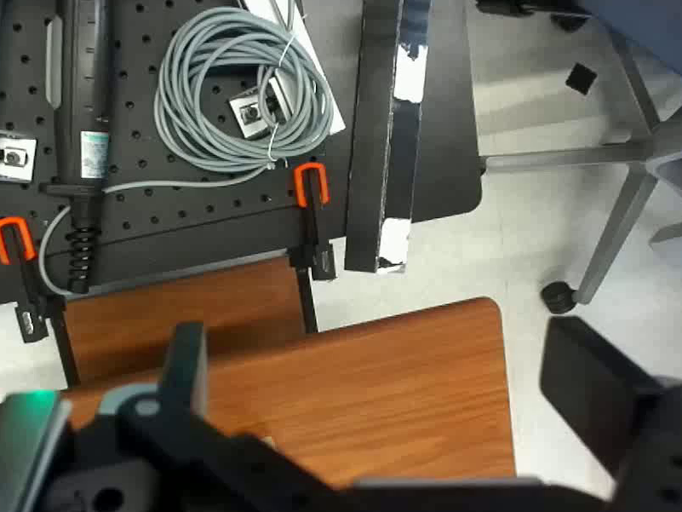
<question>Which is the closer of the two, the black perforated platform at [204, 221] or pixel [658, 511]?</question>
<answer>The nearer one is pixel [658, 511].</answer>
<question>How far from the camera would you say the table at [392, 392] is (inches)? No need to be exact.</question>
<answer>24 in.</answer>
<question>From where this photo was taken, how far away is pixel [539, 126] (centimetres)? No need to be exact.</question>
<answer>Roughly 143 cm from the viewpoint.</answer>
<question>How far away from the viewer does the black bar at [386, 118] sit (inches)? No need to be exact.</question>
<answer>22 in.</answer>
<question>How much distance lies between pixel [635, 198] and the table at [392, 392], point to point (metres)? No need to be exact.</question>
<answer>It's about 0.88 m.</answer>
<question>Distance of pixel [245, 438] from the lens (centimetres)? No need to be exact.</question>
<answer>Estimated at 10 cm.</answer>
